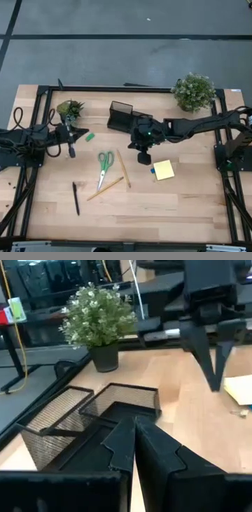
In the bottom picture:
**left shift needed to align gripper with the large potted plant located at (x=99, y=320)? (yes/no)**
yes

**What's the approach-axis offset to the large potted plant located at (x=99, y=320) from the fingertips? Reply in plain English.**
To be level with the large potted plant located at (x=99, y=320), the gripper must still advance 433 mm.

